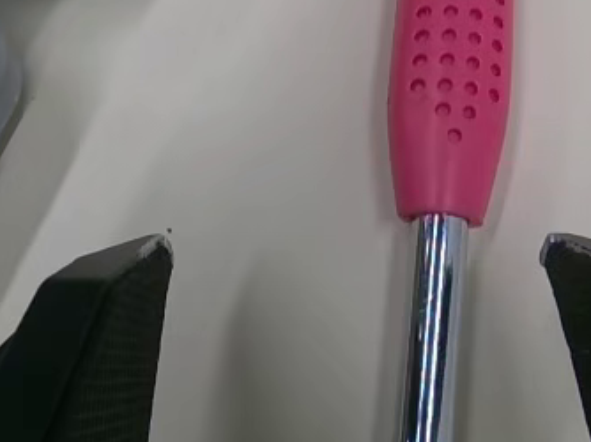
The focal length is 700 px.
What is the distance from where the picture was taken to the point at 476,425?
0.391 feet

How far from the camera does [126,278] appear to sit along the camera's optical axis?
0.082m

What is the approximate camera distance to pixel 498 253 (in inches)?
4.92

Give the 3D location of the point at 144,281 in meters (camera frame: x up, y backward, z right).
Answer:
(-0.008, -0.091, -0.020)

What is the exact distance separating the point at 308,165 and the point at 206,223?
22 millimetres

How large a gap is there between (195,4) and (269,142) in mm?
33

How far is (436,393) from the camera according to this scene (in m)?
0.112

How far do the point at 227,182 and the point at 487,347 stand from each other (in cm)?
5.6

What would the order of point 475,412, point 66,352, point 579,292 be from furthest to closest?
point 475,412
point 579,292
point 66,352

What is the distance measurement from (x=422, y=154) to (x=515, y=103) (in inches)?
1.06

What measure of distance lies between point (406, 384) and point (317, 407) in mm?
17

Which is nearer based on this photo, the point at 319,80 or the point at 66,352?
the point at 66,352

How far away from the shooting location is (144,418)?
9.3 cm

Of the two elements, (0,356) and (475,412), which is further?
(475,412)

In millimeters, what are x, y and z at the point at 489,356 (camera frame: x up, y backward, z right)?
(-24, -121, 34)

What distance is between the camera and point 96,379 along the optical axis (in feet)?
0.227

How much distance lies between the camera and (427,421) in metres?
0.111

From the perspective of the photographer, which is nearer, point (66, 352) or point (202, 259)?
point (66, 352)

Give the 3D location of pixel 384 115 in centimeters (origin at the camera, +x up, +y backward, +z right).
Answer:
(2.0, -13.2, 1.7)

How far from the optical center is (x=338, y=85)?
0.440 feet

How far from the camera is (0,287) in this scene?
0.128 m

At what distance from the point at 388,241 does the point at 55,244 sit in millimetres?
62

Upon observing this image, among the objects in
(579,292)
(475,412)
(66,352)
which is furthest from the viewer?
(475,412)
